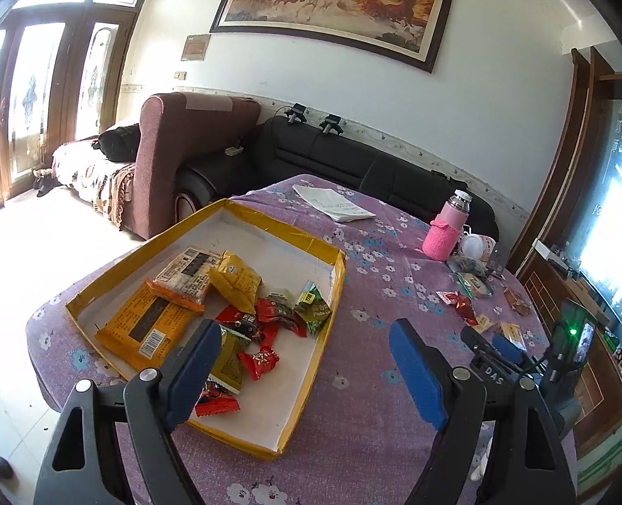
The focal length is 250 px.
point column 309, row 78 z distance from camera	1.6 metres
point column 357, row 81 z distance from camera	1.5 metres
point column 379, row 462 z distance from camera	0.2 metres
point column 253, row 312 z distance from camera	0.3 metres
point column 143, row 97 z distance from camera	2.0 metres
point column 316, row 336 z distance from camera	0.3 metres
